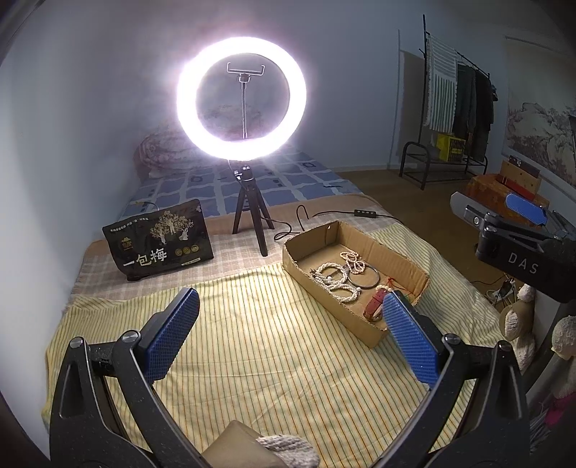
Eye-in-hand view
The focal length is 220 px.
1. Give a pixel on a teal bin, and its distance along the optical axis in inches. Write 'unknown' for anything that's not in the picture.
unknown
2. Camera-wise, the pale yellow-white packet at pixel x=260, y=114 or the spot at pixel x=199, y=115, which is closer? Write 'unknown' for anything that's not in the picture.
unknown
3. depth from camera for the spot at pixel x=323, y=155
Around 74.9 inches.
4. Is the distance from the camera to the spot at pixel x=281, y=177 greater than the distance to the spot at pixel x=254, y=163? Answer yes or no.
No.
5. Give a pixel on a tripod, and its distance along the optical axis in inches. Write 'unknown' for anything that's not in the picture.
x=252, y=202, 19.4 inches
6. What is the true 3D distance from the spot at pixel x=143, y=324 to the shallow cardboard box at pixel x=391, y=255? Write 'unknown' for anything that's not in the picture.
Around 20.0 inches.
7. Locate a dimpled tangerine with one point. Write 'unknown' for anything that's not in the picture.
unknown
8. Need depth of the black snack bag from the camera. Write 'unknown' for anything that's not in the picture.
Around 16.6 inches.
